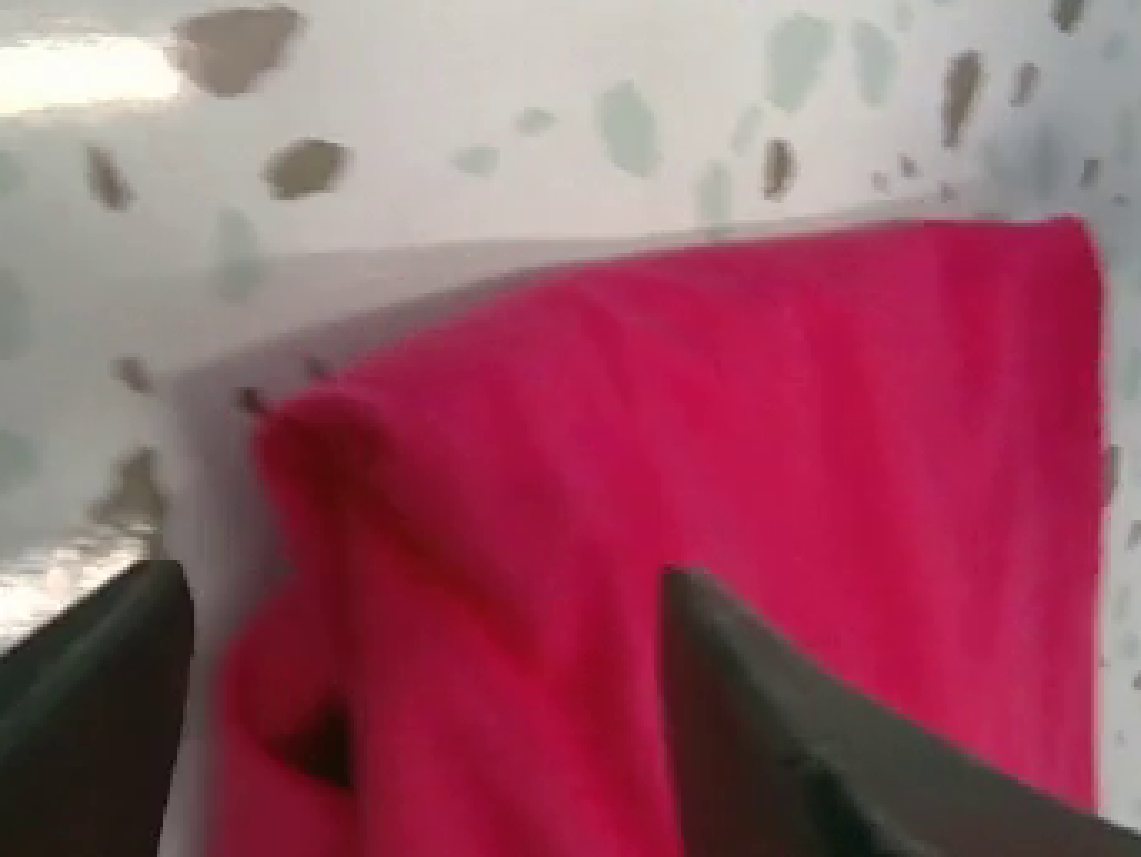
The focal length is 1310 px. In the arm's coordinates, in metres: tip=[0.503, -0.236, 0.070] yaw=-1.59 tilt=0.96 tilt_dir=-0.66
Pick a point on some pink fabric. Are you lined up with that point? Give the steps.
Pink fabric: at (845, 425)
Where the gripper would land if lowered straight down: (193, 502)
Gap right in the picture: about 0.132 m
Gap up in the picture: about 0.000 m
Picture right, in the arm's axes = (cos(yaw), sin(yaw)) = (cos(-1.59), sin(-1.59)) = (-0.019, -1.000)
Picture up, in the arm's axes = (-sin(yaw), cos(yaw)) = (1.000, -0.019)
Move = gap right * picture right + gap up * picture up = 0.132 * (-0.019, -1.000) + 0.000 * (1.000, -0.019) = (-0.003, -0.132) m
Goal = tip + move = (0.503, -0.236) + (-0.003, -0.132) = (0.500, -0.368) m
Distance to move = sqrt((-0.003)^2 + (-0.132)^2) = 0.132 m
Lined up (within 0.02 m)? 0.132 >= 0.02, so no
